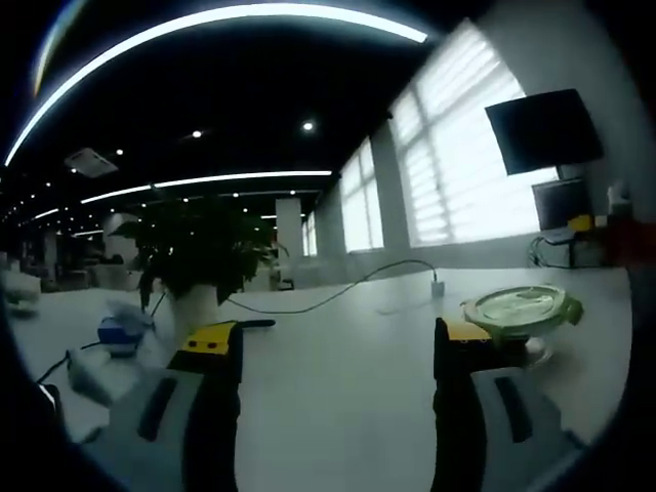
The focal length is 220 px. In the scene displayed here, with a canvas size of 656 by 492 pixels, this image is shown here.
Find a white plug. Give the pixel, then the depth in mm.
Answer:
(438,287), 607 mm

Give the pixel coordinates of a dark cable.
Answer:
(331, 297)

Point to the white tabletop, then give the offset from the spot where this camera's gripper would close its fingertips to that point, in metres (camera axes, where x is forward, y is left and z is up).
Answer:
[338,359], offset (0.179, -0.009, -0.148)

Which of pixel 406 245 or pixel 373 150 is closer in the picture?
pixel 406 245

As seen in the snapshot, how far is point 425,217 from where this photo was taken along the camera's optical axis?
2081 millimetres

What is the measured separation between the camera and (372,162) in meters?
3.194

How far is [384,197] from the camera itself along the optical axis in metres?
2.882

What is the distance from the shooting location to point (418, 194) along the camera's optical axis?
218.1cm

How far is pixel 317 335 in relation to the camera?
41.6 centimetres

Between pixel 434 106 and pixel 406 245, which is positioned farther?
pixel 406 245

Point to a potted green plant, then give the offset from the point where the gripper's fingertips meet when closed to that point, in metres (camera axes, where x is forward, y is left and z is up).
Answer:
(198,256), offset (0.198, 0.235, 0.011)

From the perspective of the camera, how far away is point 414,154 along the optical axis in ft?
7.119

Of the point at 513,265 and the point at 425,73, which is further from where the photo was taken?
the point at 425,73

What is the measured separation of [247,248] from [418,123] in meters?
2.293

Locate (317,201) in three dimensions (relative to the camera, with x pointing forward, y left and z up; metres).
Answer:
(6.488, 0.536, 0.988)

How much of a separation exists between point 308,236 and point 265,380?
235.55 inches

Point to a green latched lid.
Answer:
(520,310)

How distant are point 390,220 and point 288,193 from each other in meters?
3.600

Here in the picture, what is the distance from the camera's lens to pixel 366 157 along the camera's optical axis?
135.18 inches

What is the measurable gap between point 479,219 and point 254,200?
5.363m

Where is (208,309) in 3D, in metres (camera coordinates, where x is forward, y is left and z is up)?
(0.352, 0.246, -0.146)

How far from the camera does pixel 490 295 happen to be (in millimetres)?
259
